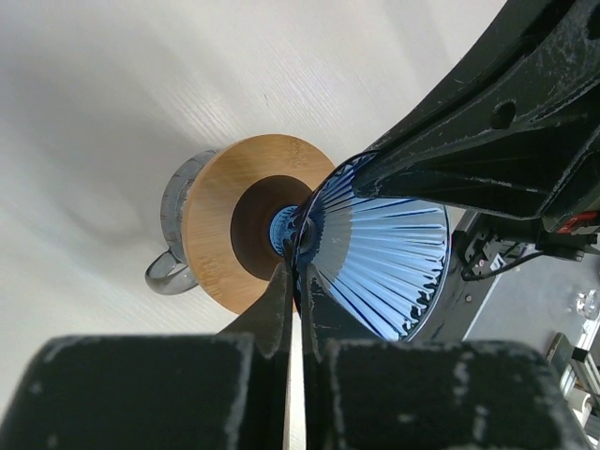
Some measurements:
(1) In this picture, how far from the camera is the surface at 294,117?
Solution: 35.5 cm.
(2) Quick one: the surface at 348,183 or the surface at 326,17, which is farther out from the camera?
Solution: The surface at 326,17.
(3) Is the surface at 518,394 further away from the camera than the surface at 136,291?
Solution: No.
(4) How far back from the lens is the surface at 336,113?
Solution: 38.2 cm.
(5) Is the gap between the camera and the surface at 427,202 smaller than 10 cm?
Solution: No.
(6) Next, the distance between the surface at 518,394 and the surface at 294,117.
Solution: 34.7 cm.
